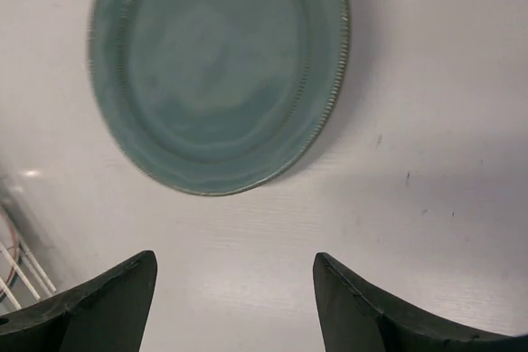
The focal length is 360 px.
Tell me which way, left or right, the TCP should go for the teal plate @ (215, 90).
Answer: Left, as far as I can tell.
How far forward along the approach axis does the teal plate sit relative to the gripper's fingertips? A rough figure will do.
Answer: 0.18 metres ahead.
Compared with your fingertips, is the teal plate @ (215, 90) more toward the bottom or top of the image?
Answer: The teal plate @ (215, 90) is closer to the top edge than the fingertips.
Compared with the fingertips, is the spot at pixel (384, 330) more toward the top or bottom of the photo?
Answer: The spot at pixel (384, 330) is closer to the bottom edge than the fingertips.
